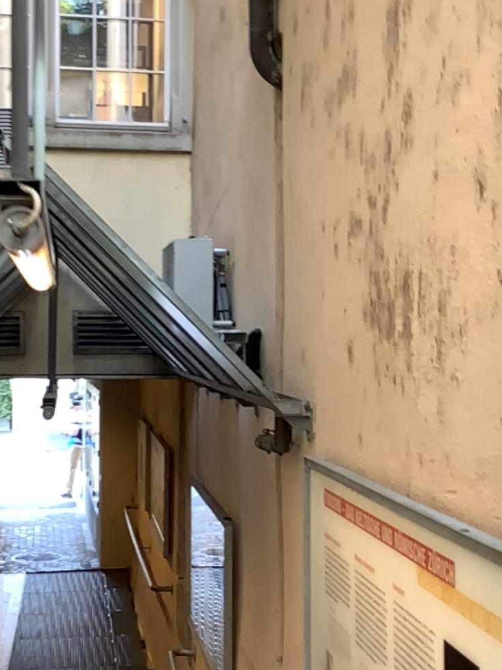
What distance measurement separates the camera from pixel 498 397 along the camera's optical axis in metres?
1.98

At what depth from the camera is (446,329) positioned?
2252 mm

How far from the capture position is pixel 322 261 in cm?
340

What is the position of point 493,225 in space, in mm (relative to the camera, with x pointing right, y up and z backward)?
(438, 197, -1999)

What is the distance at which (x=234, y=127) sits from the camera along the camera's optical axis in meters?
4.84

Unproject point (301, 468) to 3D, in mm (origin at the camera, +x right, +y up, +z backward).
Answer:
(156, -414, -3428)

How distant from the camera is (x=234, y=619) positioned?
4.92 metres

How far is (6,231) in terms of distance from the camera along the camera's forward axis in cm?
168

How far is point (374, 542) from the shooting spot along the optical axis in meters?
2.58

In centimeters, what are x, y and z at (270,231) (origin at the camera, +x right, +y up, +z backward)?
(8, 42, -444)

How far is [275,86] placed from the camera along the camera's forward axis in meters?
4.24

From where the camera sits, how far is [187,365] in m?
3.82
